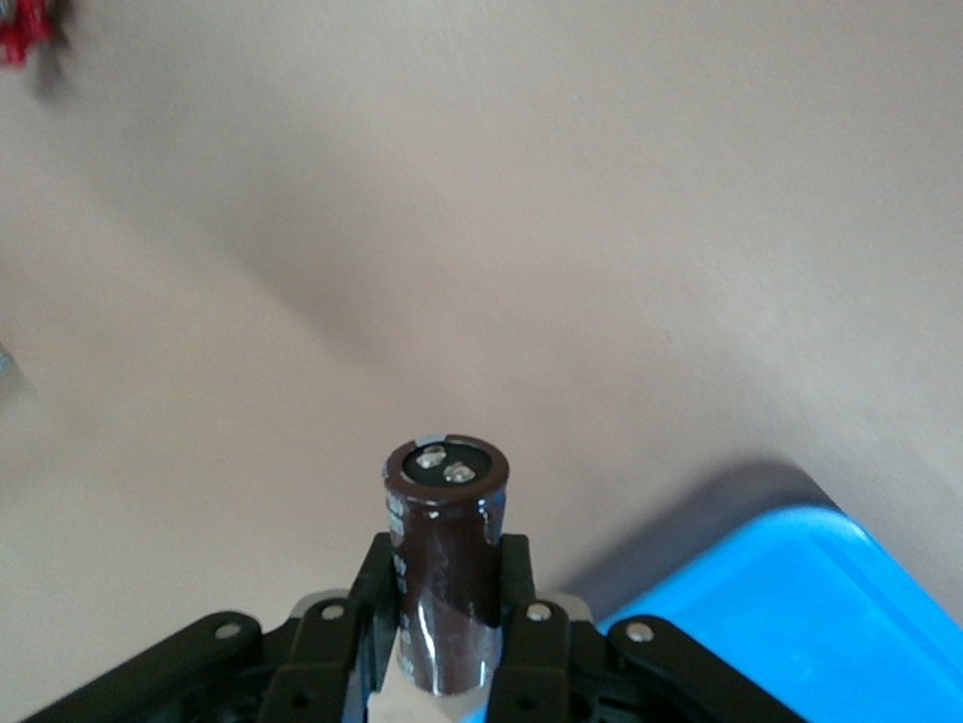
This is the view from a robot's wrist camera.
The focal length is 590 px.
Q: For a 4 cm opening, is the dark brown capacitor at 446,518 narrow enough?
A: Yes.
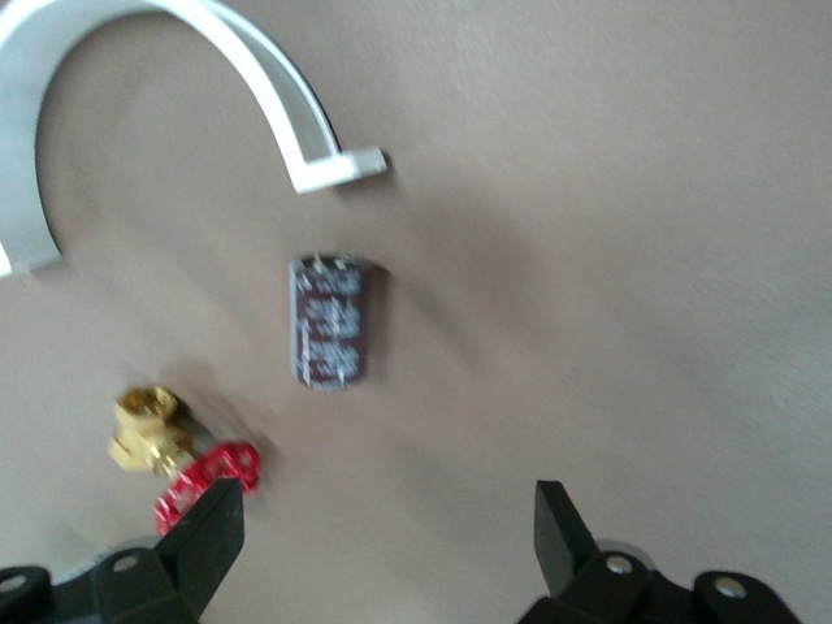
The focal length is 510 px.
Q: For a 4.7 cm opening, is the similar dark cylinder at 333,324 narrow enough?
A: Yes.
